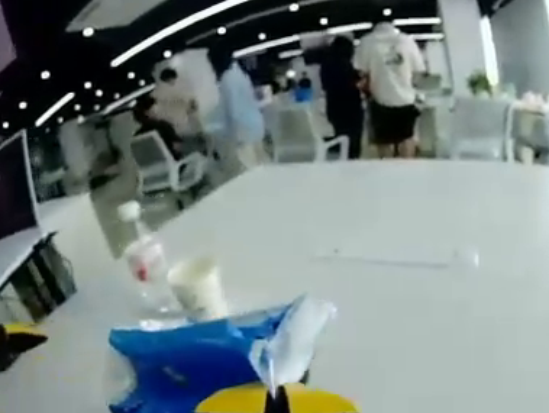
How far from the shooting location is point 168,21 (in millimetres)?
3829

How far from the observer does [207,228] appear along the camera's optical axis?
0.725 meters

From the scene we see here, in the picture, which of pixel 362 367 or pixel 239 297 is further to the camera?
pixel 239 297

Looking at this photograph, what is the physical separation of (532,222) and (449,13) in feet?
17.593

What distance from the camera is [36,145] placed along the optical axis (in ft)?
12.751

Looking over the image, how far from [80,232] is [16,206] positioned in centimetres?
138.2

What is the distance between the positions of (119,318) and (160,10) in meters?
4.386

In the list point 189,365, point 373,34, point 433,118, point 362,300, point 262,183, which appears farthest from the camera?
point 433,118

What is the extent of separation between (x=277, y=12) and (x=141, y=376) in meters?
5.625

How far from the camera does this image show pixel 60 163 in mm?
4217

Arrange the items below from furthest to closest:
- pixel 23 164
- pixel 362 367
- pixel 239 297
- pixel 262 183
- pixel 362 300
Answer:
pixel 262 183 → pixel 23 164 → pixel 239 297 → pixel 362 300 → pixel 362 367

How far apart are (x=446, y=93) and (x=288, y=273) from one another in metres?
5.358

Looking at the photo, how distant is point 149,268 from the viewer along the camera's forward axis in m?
0.406

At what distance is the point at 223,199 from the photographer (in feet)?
3.019

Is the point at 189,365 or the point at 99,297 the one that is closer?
the point at 189,365

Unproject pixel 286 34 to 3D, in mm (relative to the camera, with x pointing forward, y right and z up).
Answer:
(4723, 193, 3001)

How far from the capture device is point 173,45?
4.611 meters

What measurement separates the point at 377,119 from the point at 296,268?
7.514 ft

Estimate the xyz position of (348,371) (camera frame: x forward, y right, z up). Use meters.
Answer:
(0.277, 0.077, -0.168)

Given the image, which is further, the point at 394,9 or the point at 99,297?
the point at 394,9

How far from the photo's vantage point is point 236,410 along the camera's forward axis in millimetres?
77

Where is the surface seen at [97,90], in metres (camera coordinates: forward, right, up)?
(4.466, -3.032, 2.127)

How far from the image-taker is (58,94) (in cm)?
411.1
